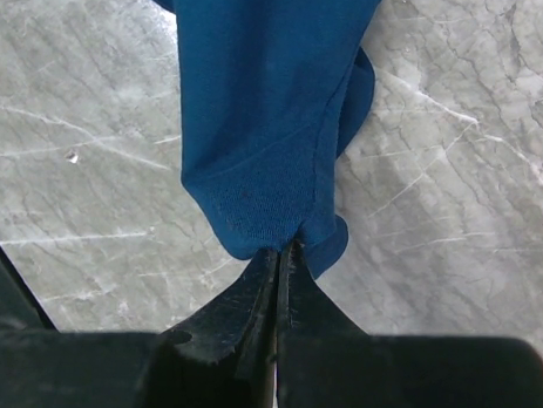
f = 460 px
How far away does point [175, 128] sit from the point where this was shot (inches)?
9.4 inches
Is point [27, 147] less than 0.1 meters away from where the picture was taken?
Nope
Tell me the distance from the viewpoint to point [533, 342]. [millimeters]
234 millimeters
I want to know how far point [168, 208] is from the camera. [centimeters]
25.1 centimeters
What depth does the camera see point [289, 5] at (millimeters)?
164 millimeters
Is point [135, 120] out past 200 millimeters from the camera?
Yep
